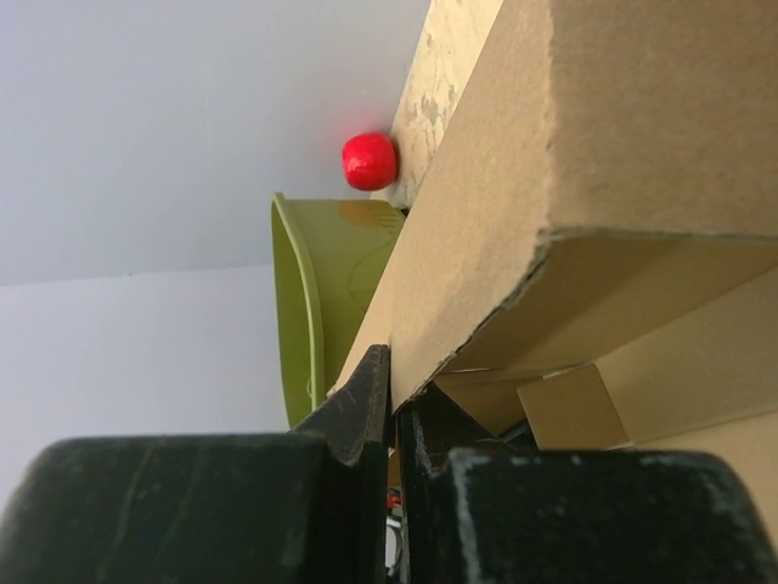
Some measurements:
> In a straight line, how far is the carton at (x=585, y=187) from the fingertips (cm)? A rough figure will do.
11
